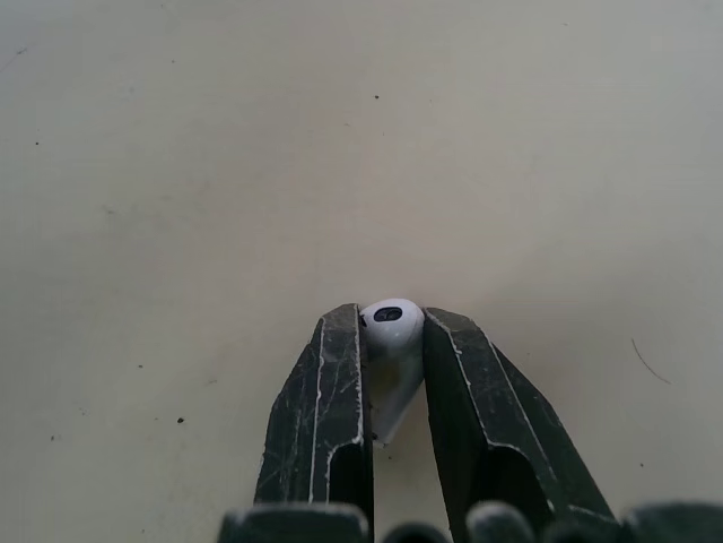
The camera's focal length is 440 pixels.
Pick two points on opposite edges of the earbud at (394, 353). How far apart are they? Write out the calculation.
Physical size ~ 2.9 cm
Opposite edges: (391, 299), (400, 423)
Size in the image = sqrt((400 - 391)**2 + (423 - 299)**2) = 124 px
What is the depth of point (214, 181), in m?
0.119
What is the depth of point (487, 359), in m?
0.073
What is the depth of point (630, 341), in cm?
11.3
